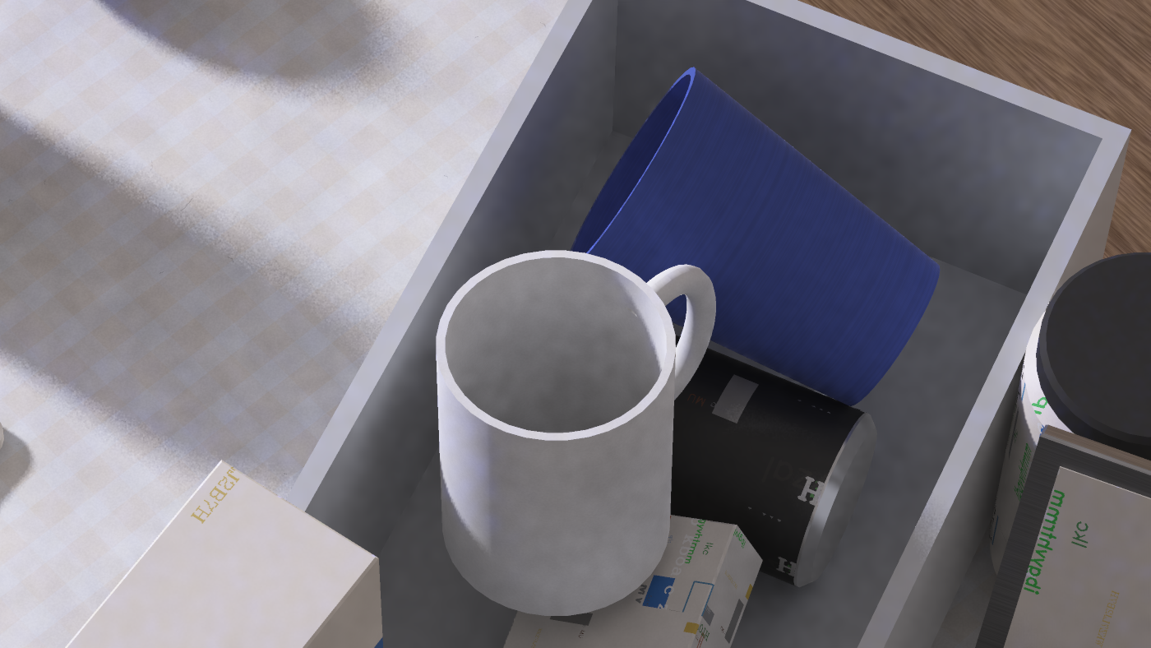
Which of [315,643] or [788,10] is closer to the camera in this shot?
[315,643]

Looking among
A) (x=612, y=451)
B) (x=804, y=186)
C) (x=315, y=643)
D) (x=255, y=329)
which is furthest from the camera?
(x=255, y=329)

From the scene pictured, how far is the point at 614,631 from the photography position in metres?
1.53

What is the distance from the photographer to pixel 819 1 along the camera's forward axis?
287.2 cm

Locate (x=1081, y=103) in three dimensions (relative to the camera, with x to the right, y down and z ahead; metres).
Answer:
(0.319, -0.139, 2.836)

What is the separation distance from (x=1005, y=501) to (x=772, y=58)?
182 millimetres

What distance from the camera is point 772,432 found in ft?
5.11

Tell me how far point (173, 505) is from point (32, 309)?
0.323ft

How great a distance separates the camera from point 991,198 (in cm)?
162.2

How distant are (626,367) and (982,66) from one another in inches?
53.65

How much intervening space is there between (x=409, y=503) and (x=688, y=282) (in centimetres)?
16.9

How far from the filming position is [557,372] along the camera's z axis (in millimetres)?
1537

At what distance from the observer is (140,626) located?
1.27 m

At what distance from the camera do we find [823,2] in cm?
287.2

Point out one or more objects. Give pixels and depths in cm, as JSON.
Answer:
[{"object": "cup", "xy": [761, 243], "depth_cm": 153.5}]

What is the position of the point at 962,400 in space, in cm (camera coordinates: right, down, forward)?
(14.1, 2.8, 164.1)

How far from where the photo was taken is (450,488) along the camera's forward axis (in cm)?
149.8

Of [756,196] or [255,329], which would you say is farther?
[255,329]
